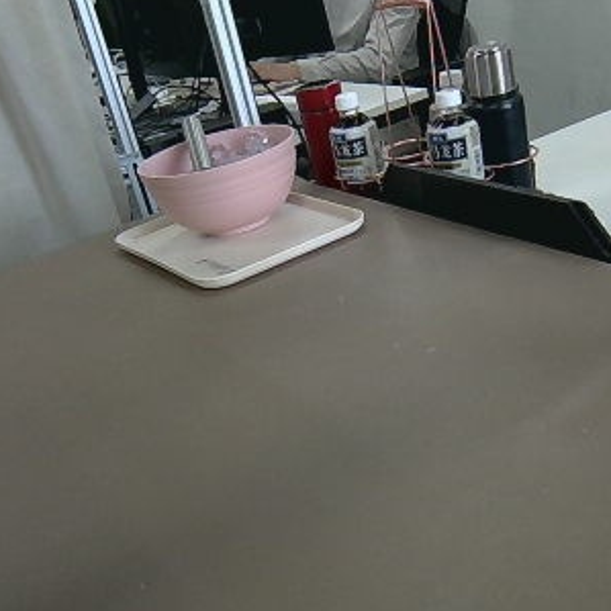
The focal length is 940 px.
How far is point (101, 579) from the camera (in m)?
0.596
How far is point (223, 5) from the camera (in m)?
1.292
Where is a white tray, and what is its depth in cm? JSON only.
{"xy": [307, 223], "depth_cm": 113.0}
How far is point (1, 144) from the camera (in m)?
1.709
